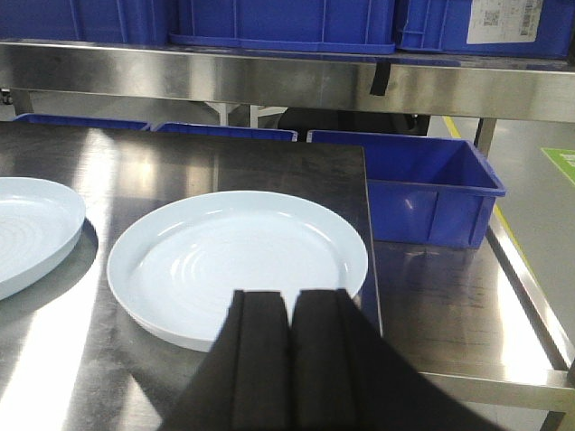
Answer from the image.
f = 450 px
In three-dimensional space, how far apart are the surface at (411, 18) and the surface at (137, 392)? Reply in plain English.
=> Just about 656 mm.
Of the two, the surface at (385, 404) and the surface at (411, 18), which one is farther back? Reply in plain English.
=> Probably the surface at (411, 18).
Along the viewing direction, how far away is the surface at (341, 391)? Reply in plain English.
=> It's 83 mm away.
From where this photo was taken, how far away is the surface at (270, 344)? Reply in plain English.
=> Close to 94 mm.
